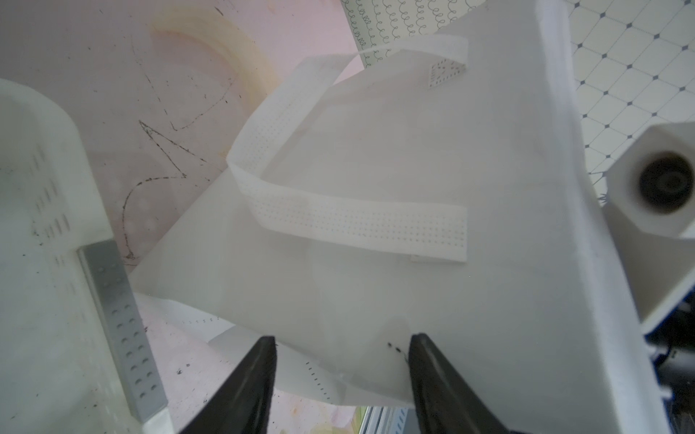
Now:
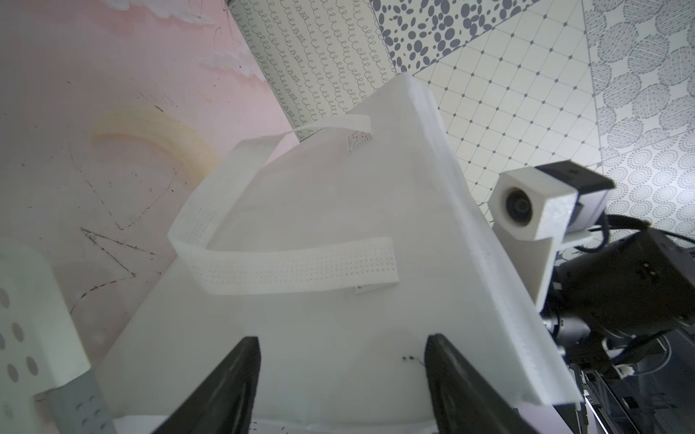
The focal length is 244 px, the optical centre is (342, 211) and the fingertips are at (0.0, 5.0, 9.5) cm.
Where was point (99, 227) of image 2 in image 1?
[155, 123]
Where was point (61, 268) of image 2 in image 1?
[121, 154]
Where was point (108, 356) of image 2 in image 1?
[159, 244]
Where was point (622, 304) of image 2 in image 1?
out of view
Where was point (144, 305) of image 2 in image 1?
[193, 208]
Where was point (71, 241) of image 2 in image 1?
[130, 131]
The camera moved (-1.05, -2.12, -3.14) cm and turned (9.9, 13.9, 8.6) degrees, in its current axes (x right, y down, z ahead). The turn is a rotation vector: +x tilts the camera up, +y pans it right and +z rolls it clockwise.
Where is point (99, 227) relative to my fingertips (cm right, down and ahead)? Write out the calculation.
In image 1: (155, 123)
Lens distortion: small
Without the rotation = (155, 123) rotated by (-9.9, -13.9, -8.6) degrees = (37, 191)
Shift in x = 37 − 99 = -62 px
Pixels from centre = 37 − 342 = -305 px
Depth = (focal length × move right − pixels from centre × move ahead) ÷ shift = (244 × (-1.05) − (-305) × (-3.14)) ÷ (-62) = (-256.2 − 957.7) ÷ (-62) = -1213.9 ÷ (-62) = 19.6 cm
Right of the camera = (x − centre x) × depth ÷ focal length = (99 − 342) × 19.6 ÷ 244 = -19.5 cm
Down from the camera = (y − centre y) × depth ÷ focal length = (227 − 211) × 19.6 ÷ 244 = 1.3 cm
From the fingertips = (right, down, depth) − fingertips = (-19.5, 1.3, 19.6) − (0.0, 5.0, 9.5) = (-19.5, -3.7, 10.1) cm
Would the fingertips close on that exact spot? no
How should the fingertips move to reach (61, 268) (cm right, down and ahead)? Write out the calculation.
In image 1: (121, 154)
Lens distortion: small
Without the rotation = (121, 154) rotated by (-9.9, -13.9, -8.6) degrees = (-20, 235)
Shift in x = -20 − 61 = -81 px
Pixels from centre = -20 − 342 = -362 px
Depth = (focal length × move right − pixels from centre × move ahead) ÷ shift = (244 × (-1.05) − (-362) × (-3.14)) ÷ (-81) = (-256.2 − 1136.68) ÷ (-81) = -1392.88 ÷ (-81) = 17.2 cm
Right of the camera ≈ -19.9 cm
Down from the camera ≈ 3.8 cm
From the fingertips = (right, down, depth) − fingertips = (-19.9, 3.8, 17.2) − (0.0, 5.0, 9.5) = (-19.9, -1.2, 7.7) cm
Would the fingertips close on that exact spot? no
